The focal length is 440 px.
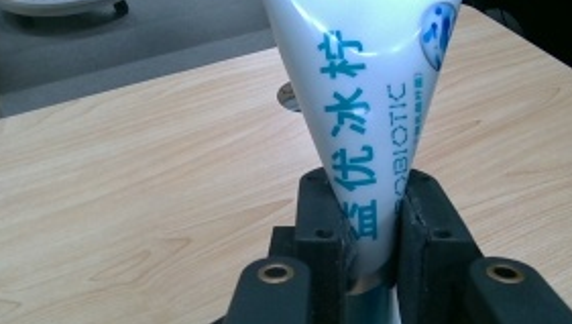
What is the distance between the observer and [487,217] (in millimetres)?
287

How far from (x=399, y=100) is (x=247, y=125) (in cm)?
29.6

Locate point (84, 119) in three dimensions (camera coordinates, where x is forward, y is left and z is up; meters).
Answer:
(0.380, 0.166, 0.035)

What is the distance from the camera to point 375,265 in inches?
3.49

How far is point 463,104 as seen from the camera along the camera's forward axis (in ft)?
1.228

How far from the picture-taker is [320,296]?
0.252 ft

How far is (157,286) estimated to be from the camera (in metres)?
0.263

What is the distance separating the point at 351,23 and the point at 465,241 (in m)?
0.041

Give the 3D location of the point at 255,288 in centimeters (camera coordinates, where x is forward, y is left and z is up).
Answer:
(6.7, 0.4, -1.9)

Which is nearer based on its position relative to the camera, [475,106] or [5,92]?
[475,106]

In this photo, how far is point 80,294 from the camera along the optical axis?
0.862 ft

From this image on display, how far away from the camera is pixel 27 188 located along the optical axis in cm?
32.6

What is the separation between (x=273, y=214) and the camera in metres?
0.298

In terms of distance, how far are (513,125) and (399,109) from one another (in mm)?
326

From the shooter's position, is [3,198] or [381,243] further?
[3,198]

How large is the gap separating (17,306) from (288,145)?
0.201 m

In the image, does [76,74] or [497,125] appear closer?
[497,125]

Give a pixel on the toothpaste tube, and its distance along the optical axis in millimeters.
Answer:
(367, 58), 71 millimeters
